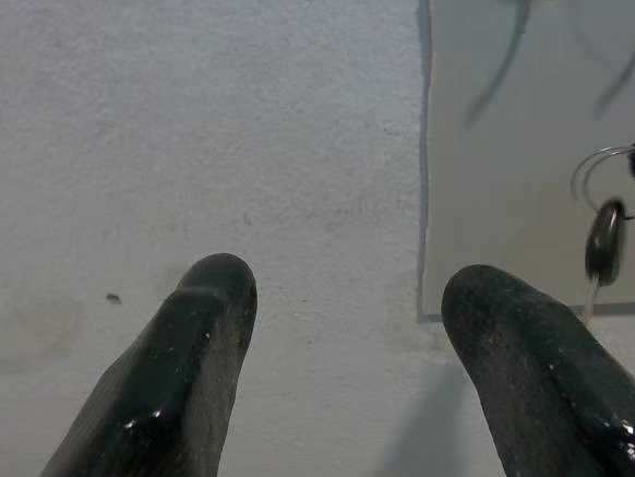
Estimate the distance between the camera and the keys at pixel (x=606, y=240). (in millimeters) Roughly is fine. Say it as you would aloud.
two hundred thirty-one millimetres

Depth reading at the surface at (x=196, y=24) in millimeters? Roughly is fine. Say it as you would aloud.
two hundred nine millimetres

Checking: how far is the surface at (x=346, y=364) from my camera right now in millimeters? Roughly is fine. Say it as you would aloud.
two hundred eighty-two millimetres

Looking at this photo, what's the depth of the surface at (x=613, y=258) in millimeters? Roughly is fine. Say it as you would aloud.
two hundred thirty-five millimetres

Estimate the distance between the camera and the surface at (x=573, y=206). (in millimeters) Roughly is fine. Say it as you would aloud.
two hundred thirty-four millimetres

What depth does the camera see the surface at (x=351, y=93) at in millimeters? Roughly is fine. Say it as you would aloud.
two hundred twenty-one millimetres

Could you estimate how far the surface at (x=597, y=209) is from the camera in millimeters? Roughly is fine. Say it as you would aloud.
two hundred thirty-four millimetres

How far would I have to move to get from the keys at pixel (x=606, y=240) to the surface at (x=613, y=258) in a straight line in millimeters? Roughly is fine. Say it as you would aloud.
twelve millimetres

